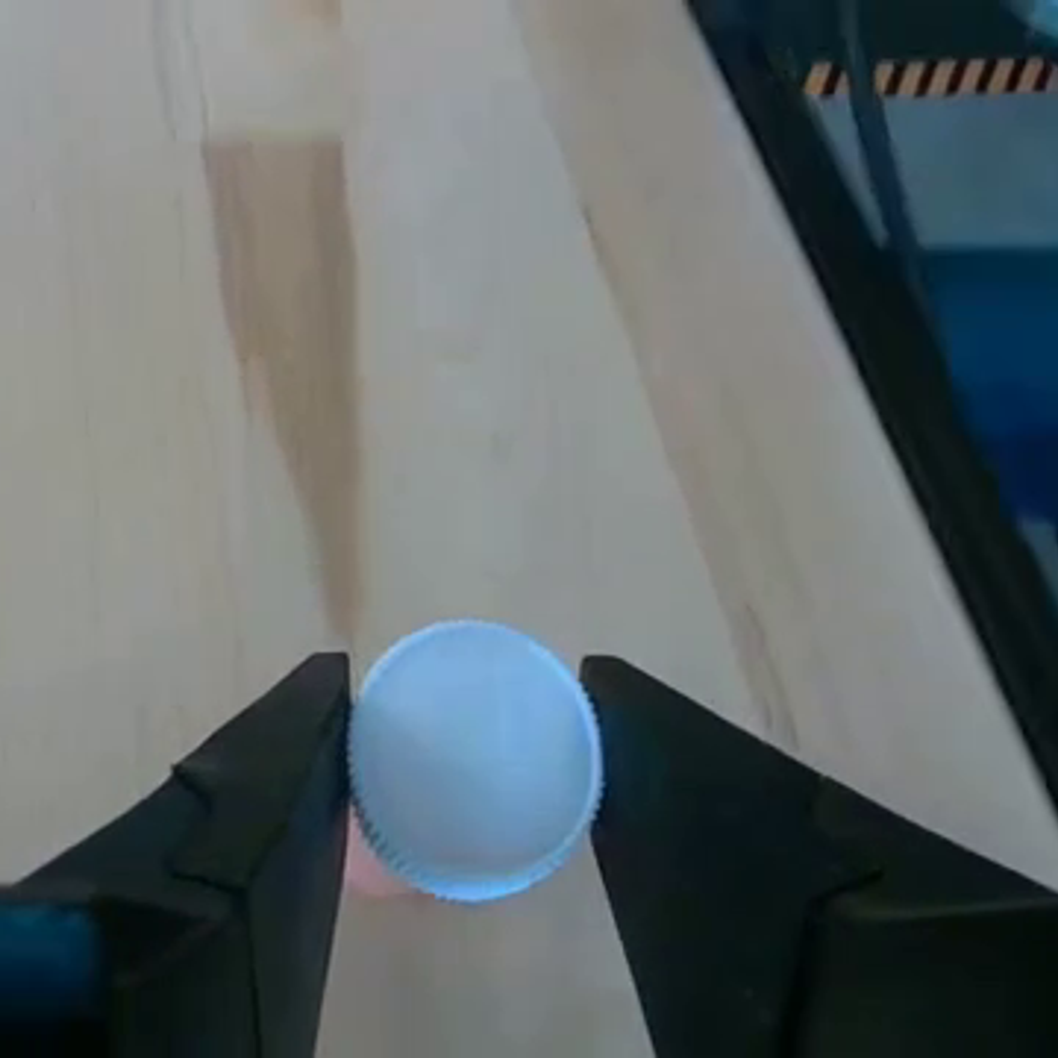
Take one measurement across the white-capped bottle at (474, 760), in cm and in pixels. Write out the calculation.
Real size ~ 2.6 cm
Edge pixels: (471, 904), (478, 621)
Apparent size = sqrt((478 - 471)**2 + (904 - 621)**2) = 283 px
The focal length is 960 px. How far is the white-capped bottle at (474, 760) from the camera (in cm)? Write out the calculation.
Distance from the camera = focal length * real size / apparent size = 960 * 2.6 / 283 = 8.8 cm
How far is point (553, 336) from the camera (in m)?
0.20
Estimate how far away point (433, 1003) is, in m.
0.14
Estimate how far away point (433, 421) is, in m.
0.19
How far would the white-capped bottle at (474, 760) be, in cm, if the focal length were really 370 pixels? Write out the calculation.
Distance from the camera = focal length * real size / apparent size = 370 * 2.6 / 283 = 3.4 cm
